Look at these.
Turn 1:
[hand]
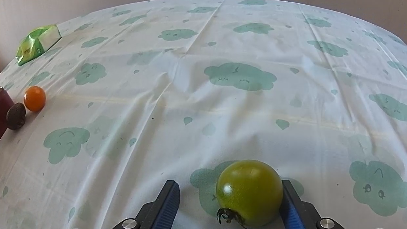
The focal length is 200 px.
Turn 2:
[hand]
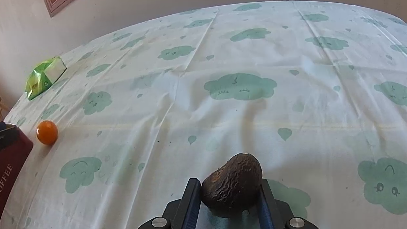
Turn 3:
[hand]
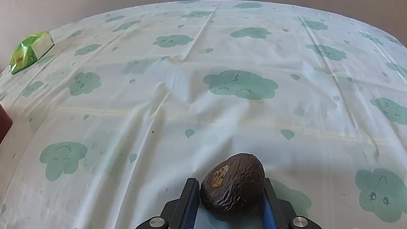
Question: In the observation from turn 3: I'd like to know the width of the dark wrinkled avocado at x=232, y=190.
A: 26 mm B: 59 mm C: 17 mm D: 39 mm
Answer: D: 39 mm

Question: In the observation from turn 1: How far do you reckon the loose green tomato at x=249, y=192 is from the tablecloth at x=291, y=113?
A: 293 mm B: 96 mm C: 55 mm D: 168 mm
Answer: B: 96 mm

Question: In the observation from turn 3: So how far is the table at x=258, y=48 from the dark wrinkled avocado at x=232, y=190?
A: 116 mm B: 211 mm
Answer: B: 211 mm

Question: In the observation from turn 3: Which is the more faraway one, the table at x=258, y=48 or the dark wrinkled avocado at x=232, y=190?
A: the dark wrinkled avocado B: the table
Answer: B: the table

